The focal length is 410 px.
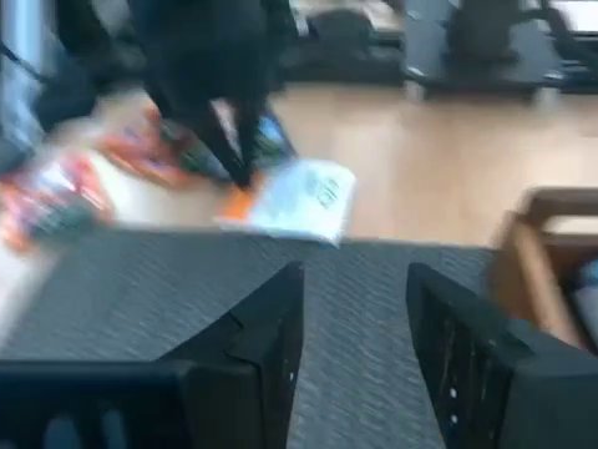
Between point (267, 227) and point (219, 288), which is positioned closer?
point (219, 288)

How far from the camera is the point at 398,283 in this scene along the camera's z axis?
0.742 feet

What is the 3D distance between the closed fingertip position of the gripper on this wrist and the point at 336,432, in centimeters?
10.1

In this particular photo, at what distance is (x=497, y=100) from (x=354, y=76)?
12.4 cm

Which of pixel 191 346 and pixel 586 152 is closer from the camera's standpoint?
pixel 191 346

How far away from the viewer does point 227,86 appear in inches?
7.17

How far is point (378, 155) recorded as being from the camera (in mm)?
302

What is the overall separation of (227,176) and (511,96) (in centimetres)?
24.6

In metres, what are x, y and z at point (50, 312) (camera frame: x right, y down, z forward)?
(-0.142, 0.050, 0.237)

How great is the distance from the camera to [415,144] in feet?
1.00

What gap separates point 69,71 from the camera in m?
0.22

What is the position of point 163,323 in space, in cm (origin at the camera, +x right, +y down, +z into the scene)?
(-7.4, 5.4, 22.5)

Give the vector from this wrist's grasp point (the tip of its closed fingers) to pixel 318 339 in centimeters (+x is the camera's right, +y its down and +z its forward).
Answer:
(-0.6, 4.1, 10.0)

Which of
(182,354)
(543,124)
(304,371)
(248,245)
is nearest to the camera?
(182,354)

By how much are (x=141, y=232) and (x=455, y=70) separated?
0.887 ft

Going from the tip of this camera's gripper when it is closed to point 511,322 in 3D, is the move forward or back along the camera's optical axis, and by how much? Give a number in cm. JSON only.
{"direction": "back", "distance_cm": 3.7}

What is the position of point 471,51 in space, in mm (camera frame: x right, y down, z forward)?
(141, -141, 324)

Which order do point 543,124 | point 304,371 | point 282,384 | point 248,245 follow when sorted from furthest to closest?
point 543,124, point 248,245, point 304,371, point 282,384

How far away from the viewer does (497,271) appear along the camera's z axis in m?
0.20

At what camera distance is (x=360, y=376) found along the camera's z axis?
19.4 cm

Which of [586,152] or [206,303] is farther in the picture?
[586,152]

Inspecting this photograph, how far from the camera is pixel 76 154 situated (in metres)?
0.34

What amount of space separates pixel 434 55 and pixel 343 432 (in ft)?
0.98

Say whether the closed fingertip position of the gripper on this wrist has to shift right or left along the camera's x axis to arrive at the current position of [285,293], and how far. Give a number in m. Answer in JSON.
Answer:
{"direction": "left", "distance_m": 0.018}

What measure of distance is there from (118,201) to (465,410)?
0.912 ft

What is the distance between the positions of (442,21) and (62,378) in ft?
1.39

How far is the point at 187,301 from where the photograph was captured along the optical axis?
0.763ft
